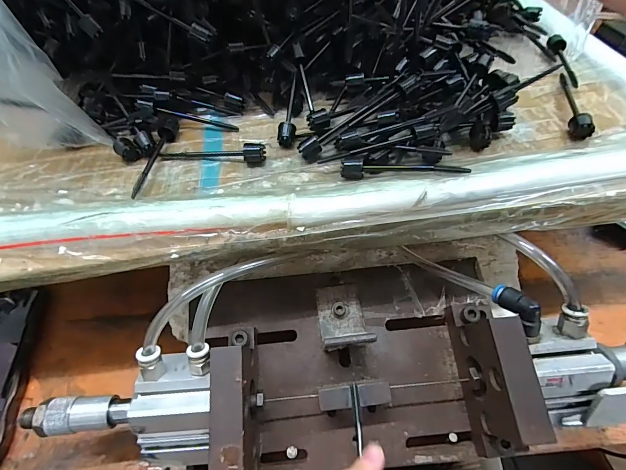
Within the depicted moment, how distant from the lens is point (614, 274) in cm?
36.9

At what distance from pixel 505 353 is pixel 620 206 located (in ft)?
0.442

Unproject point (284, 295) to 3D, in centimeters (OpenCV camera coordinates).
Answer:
(-2.6, 5.4, 31.6)

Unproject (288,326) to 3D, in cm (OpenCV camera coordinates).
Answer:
(-2.1, 7.5, 29.4)

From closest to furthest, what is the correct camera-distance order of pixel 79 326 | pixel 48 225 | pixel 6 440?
pixel 48 225 → pixel 6 440 → pixel 79 326

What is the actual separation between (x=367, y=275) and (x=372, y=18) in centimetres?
22.3

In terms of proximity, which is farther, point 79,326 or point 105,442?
point 79,326

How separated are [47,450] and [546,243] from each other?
0.510 meters

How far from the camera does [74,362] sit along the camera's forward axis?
330 millimetres

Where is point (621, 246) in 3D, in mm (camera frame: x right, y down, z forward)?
(327, 12, 391)

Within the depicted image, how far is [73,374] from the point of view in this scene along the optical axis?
0.321 meters

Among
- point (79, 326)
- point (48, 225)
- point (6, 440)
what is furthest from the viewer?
point (79, 326)

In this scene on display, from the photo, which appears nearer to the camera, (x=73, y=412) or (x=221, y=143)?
(x=73, y=412)

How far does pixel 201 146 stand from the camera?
0.302 m

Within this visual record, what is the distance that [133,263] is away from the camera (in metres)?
0.236

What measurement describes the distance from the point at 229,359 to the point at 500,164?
0.226m

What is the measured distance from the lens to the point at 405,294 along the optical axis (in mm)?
303

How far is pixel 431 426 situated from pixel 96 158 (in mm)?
339

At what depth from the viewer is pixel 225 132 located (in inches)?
12.18

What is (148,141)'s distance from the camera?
0.942ft

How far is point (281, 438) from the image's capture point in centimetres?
26.6

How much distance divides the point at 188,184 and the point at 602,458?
0.958 m

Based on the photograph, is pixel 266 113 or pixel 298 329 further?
pixel 266 113
